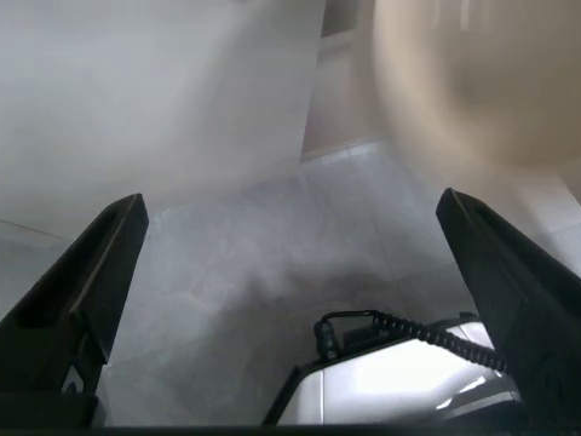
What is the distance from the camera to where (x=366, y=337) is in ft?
1.611

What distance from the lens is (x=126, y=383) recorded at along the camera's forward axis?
67.3 cm

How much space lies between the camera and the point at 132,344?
684 mm

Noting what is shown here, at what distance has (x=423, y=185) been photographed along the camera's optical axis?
764mm

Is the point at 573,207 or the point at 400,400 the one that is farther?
the point at 573,207

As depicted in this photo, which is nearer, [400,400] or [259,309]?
[400,400]

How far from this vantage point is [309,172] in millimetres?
751

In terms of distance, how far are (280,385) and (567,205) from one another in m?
0.631

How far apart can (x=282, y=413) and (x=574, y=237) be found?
25.21 inches

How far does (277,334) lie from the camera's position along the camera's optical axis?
0.702 meters

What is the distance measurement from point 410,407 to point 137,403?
1.531 feet

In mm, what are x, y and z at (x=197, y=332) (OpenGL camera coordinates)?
(-167, -205, -695)

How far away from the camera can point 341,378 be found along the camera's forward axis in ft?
1.511

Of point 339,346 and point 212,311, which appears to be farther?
point 212,311

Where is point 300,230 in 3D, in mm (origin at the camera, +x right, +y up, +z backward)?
(17, -23, -734)

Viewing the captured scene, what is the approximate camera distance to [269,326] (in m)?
0.704

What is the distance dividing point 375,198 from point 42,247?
0.575m

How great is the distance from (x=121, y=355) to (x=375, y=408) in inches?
17.94

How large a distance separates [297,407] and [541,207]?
23.91 inches

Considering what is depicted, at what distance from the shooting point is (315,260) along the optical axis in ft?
2.386

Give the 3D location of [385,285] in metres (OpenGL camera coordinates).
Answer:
(0.171, -0.122, -0.728)
